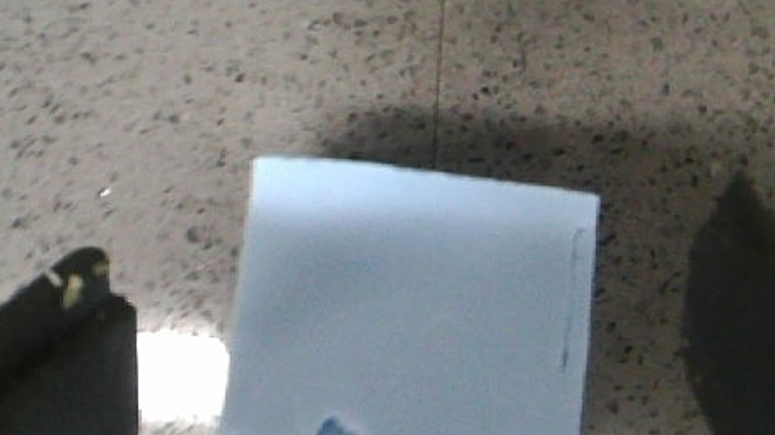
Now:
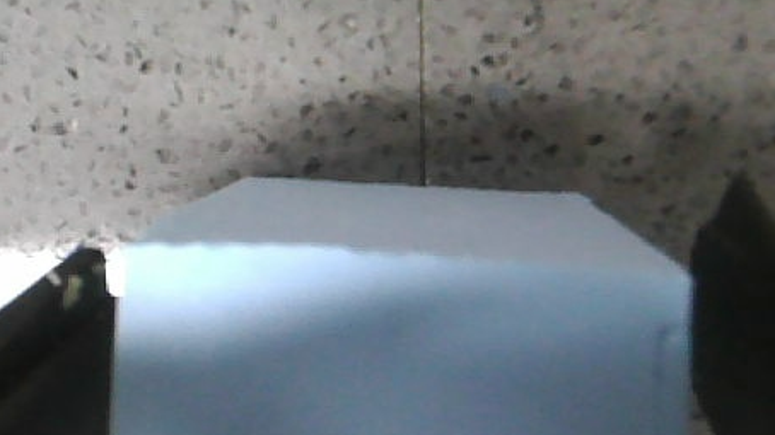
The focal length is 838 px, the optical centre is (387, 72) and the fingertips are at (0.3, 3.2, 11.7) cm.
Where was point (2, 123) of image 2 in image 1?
[133, 112]
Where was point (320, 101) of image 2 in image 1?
[362, 111]
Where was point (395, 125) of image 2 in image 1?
[415, 132]
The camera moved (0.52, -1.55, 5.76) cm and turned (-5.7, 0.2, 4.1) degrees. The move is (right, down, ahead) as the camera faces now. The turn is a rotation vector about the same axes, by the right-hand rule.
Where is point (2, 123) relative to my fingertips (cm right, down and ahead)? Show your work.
Match in image 1: (133, 112)
Lens distortion: small
Without the rotation = (133, 112) rotated by (5.7, -0.2, -4.1) degrees = (131, 47)
Disparity in x = 131 − 2 = 129 px
Pixels from centre = 131 − 387 = -256 px
Depth = (focal length × move right − pixels from centre × move ahead) / disparity = (838 × 0.52 − (-256) × 5.76) / 129 = (435.76 − (-1474.56)) / 129 = 1910.32 / 129 = 14.8 cm
Right of the camera = (x − centre x) × depth / focal length = (2 − 387) × 14.8 / 838 = -6.8 cm
Down from the camera = (y − centre y) × depth / focal length = (123 − 72) × 14.8 / 838 = 0.9 cm
Offset = (right, down, depth) − fingertips = (-6.8, 0.9, 14.8) − (0.3, 3.2, 11.7) = (-7.1, -2.3, 3.1) cm
Is that point where the fingertips would close? no
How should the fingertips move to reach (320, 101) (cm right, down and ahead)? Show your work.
Match in image 1: (362, 111)
Lens distortion: small
Without the rotation = (362, 111) rotated by (5.7, -0.2, -4.1) degrees = (359, 29)
Disparity in y = 29 − 101 = -72 px
Pixels from centre = 29 − 72 = -43 px
Depth = (focal length × move down − pixels from centre × move ahead) / disparity = (838 × (-1.55) − (-43) × 5.76) / (-72) = (-1298.9 − (-247.68)) / (-72) = -1051.22 / (-72) = 14.6 cm
Right of the camera = (x − centre x) × depth / focal length = (320 − 387) × 14.6 / 838 = -1.2 cm
Down from the camera = (y − centre y) × depth / focal length = (101 − 72) × 14.6 / 838 = 0.5 cm
Offset = (right, down, depth) − fingertips = (-1.2, 0.5, 14.6) − (0.3, 3.2, 11.7) = (-1.5, -2.7, 2.9) cm
Is that point where the fingertips would close? no
